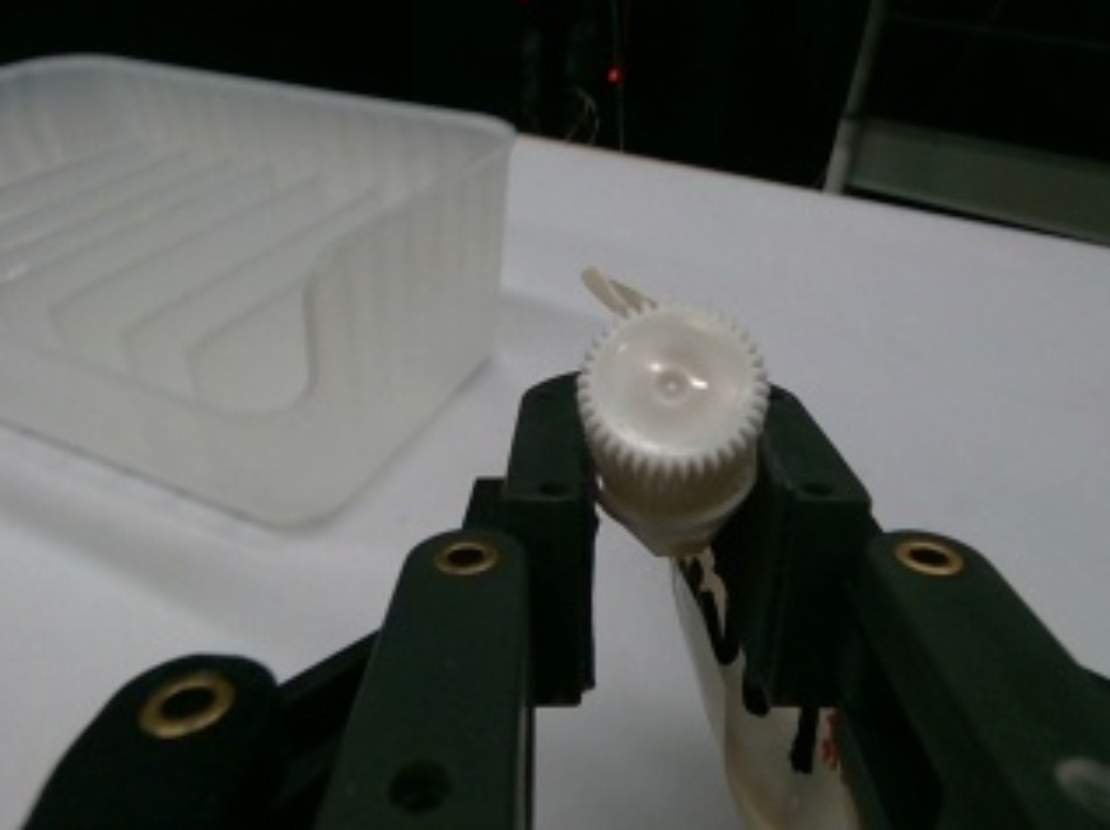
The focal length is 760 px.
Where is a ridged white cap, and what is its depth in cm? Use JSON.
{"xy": [674, 379], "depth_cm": 8.5}
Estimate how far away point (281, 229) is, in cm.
29.4
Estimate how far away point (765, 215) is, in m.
0.448
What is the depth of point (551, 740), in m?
0.186
